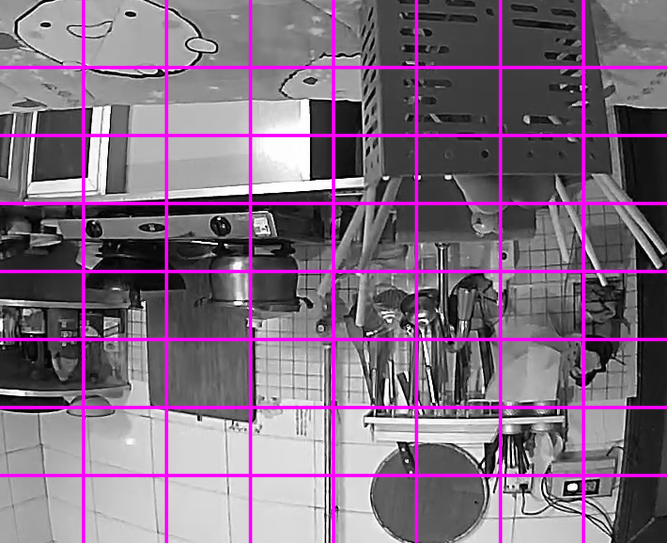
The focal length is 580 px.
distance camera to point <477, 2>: 0.32 m
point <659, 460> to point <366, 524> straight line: 0.95 m
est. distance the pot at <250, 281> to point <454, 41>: 1.22 m
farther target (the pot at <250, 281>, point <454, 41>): The pot at <250, 281>
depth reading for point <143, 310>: 2.07 m
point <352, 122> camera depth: 1.38 m
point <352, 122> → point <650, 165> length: 0.93 m
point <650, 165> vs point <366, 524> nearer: Point <650, 165>
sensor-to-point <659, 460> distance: 1.53 m
